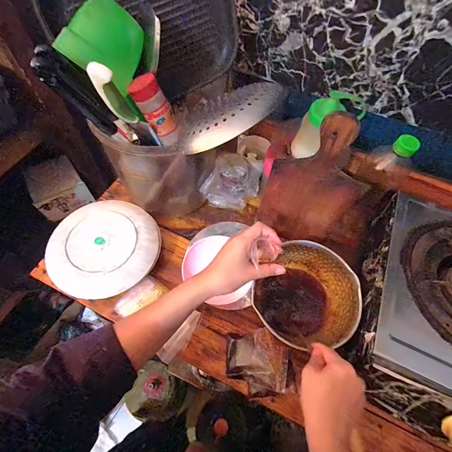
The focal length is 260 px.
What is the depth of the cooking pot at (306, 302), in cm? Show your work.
Opposite edges: (306, 239), (306, 351)
Real span: about 20.6 cm
Span in the image = 351 - 239 = 112 px
Depth = focal length * real span / span in the image = 260 * 20.6 / 112 = 47.8 cm
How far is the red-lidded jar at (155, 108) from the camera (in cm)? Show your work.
Opposite edges: (137, 76), (173, 143)
Real span: about 11.8 cm
Span in the image = sqrt((173 - 137)^2 + (143 - 76)^2) = 76 px
Depth = focal length * real span / span in the image = 260 * 11.8 / 76 = 40.4 cm
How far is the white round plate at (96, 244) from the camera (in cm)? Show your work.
Opposite edges: (45, 249), (160, 249)
Real span: about 21.7 cm
Span in the image = 160 - 45 = 115 px
Depth = focal length * real span / span in the image = 260 * 21.7 / 115 = 49.1 cm
